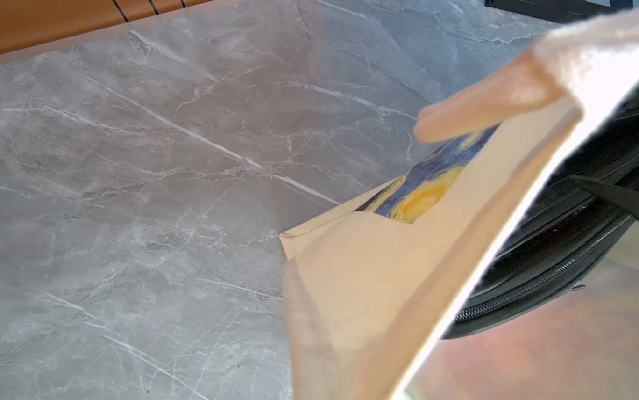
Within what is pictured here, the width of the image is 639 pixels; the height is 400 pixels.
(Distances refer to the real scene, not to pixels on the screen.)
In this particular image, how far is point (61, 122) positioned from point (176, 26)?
165 millimetres

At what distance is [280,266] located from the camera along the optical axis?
1.106 feet

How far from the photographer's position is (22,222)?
1.156 ft

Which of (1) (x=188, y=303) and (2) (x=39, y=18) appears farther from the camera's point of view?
(2) (x=39, y=18)

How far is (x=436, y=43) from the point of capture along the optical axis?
421 mm

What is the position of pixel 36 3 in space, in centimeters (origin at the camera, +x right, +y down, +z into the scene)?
(-31.0, -20.3, 39.7)

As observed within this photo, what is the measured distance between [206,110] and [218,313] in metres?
0.216

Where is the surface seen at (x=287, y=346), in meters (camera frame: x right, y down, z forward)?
(-0.031, 0.138, 0.315)

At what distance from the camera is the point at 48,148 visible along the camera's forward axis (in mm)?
375

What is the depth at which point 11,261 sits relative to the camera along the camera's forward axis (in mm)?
341

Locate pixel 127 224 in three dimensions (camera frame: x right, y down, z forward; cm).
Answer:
(-19.7, 2.5, 35.1)

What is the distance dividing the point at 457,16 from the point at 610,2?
205 millimetres

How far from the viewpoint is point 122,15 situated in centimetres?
43.8

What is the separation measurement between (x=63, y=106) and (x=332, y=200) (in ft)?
1.033

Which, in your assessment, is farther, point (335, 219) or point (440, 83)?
point (440, 83)

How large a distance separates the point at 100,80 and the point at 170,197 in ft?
0.523

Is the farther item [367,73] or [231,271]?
[367,73]

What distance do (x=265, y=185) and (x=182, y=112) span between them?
127 millimetres

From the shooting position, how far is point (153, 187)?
1.188 ft

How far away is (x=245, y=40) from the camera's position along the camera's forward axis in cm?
41.7

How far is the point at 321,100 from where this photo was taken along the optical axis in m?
0.394
